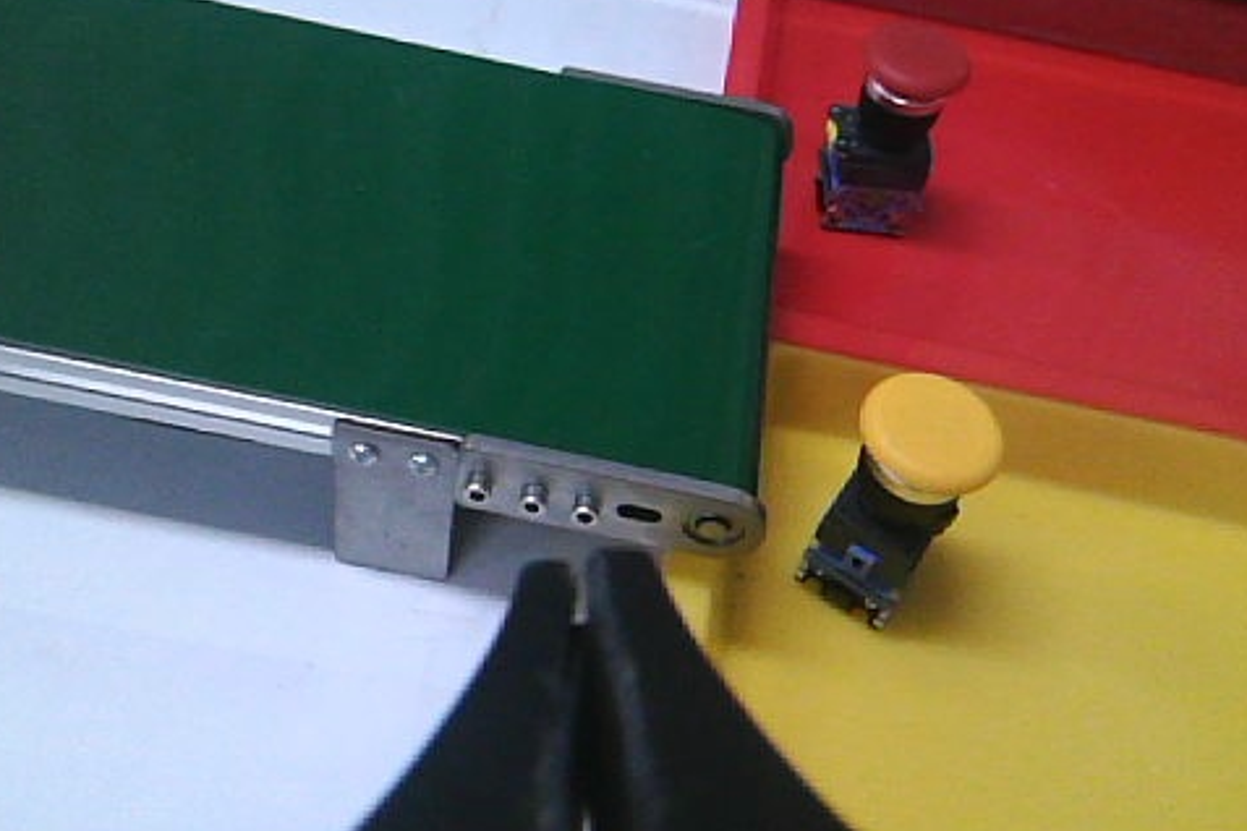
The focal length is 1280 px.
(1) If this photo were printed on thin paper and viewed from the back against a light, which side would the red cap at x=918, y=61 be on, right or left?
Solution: left
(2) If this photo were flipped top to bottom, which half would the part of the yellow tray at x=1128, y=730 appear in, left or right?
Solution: right
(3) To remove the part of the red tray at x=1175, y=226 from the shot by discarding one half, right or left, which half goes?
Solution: right
